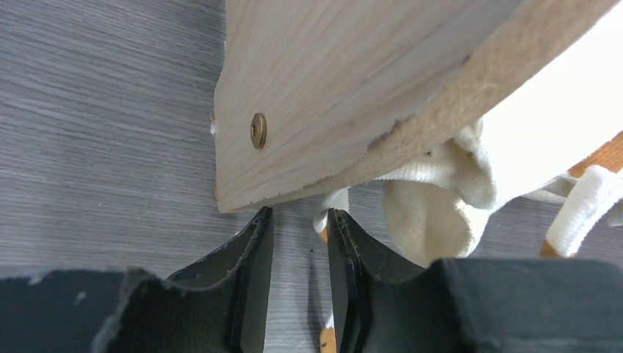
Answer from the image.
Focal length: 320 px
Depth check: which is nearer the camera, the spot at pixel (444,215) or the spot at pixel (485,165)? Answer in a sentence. Weighing the spot at pixel (444,215) against the spot at pixel (485,165) for camera distance, the nearer is the spot at pixel (485,165).
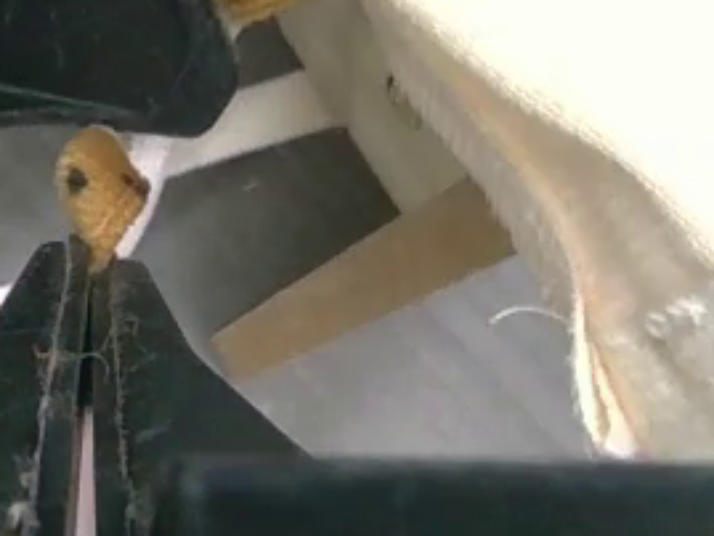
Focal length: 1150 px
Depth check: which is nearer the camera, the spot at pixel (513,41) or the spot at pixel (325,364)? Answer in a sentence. Weighing the spot at pixel (513,41) against the spot at pixel (325,364) for camera distance, the nearer is the spot at pixel (513,41).
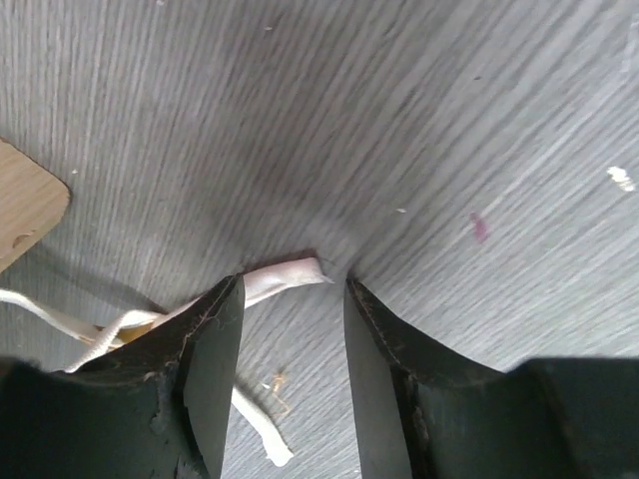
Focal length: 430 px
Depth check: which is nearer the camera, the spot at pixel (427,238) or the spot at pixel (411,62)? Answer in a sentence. Weighing the spot at pixel (427,238) against the spot at pixel (411,62) for camera distance, the nearer is the spot at pixel (411,62).
